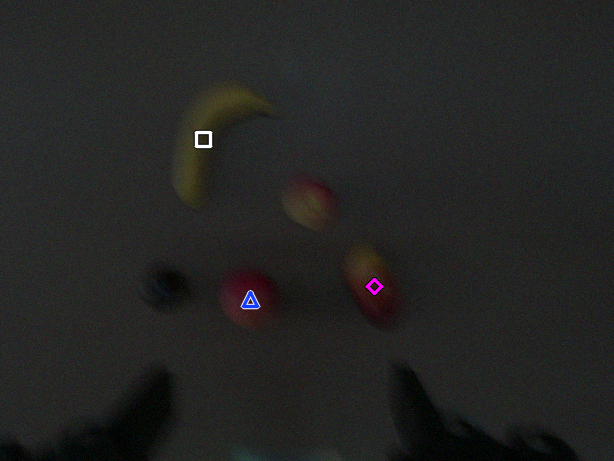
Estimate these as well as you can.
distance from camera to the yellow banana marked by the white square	0.509 m
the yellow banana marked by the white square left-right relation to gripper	Left
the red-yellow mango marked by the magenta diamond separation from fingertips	0.373 m
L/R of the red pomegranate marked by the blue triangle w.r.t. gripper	Left
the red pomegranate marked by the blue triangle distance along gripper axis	0.356 m
